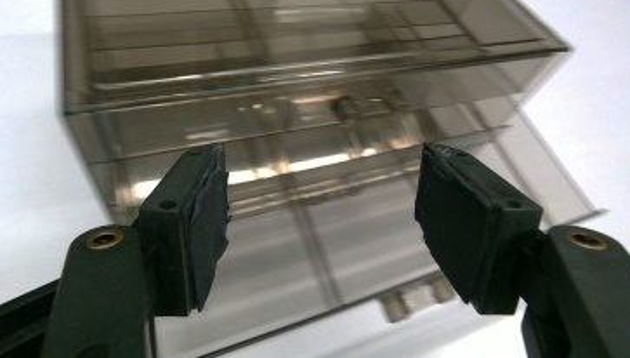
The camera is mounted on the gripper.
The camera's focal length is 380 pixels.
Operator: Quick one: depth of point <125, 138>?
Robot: 13.4 cm
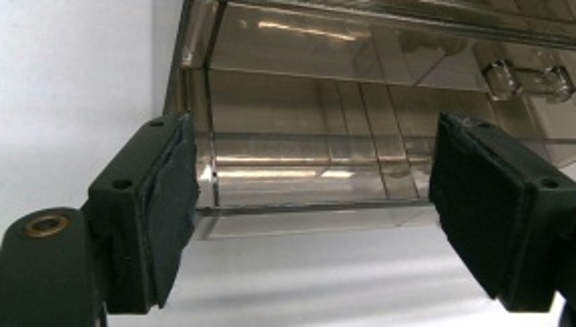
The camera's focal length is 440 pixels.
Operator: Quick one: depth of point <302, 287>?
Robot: 18.0 cm
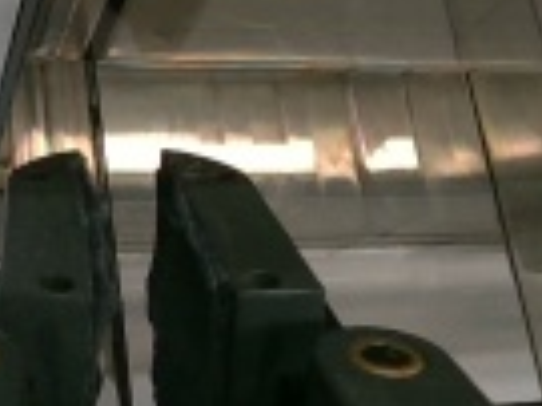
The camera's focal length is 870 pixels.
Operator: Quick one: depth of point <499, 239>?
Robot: 19.2 cm
